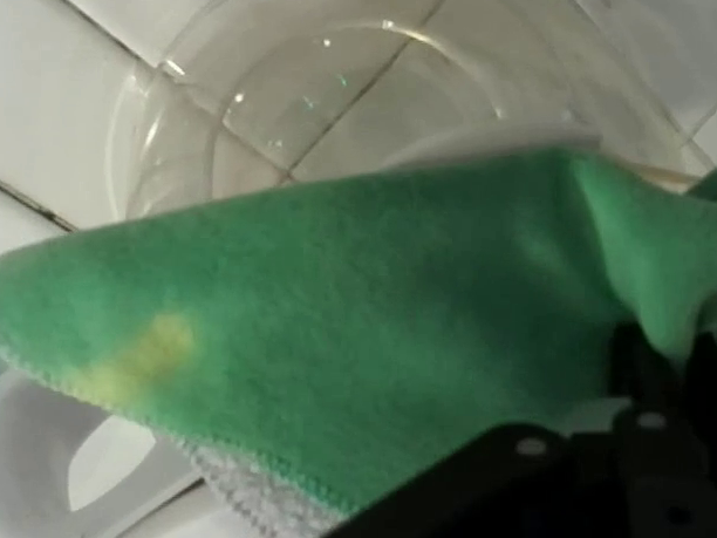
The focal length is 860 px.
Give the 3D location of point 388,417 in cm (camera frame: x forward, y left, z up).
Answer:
(15.8, -0.6, -2.7)

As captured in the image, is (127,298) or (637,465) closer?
(637,465)

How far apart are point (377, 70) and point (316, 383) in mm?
157

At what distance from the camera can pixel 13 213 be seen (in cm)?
28.5

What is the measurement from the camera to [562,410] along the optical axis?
157 mm

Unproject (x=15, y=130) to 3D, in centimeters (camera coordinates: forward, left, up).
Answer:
(27.7, 9.8, 4.1)

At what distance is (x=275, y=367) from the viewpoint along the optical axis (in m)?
0.159

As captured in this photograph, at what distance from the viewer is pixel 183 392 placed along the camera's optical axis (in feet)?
0.524

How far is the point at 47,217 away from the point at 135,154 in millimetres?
33

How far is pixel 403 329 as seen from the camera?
6.24 inches

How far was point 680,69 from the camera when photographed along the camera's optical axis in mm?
311

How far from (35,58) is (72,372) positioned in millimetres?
141

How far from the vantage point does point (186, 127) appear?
0.285 metres

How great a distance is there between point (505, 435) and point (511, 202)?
0.055 m

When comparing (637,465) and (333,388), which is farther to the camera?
(333,388)

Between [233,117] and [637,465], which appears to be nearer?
[637,465]

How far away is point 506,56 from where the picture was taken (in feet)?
0.971

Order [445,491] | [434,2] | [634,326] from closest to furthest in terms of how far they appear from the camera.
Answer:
[445,491] → [634,326] → [434,2]

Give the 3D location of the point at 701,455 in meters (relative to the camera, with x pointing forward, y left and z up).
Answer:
(0.112, -0.047, -0.026)

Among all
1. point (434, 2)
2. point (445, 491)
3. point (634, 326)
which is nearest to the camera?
point (445, 491)

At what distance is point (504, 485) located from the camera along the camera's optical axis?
10.9 centimetres

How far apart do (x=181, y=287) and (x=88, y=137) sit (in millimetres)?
138
